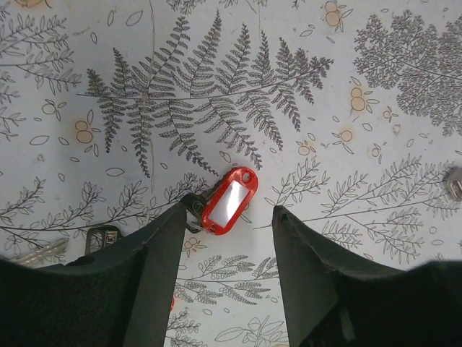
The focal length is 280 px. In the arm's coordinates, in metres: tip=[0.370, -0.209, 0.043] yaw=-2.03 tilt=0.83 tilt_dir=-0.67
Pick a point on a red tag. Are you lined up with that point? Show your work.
Red tag: at (228, 202)
Going straight down, the gripper lands at: (215, 203)
Error right in the image ~ 0.008 m
Error up in the image ~ 0.000 m
Image right, in the arm's axes = (cos(yaw), sin(yaw)) = (cos(-2.03), sin(-2.03)) = (-0.443, -0.896)
Image up, in the arm's axes = (-sin(yaw), cos(yaw)) = (0.896, -0.443)
Move = error right * image right + error up * image up = 0.008 * (-0.443, -0.896) + 0.000 * (0.896, -0.443) = (-0.004, -0.007) m
Goal = tip + move = (0.370, -0.209) + (-0.004, -0.007) = (0.366, -0.216) m
Length of the move = sqrt((-0.004)**2 + (-0.007)**2) = 0.008 m
Lined up (within 0.02 m)? 0.008 < 0.02, so yes
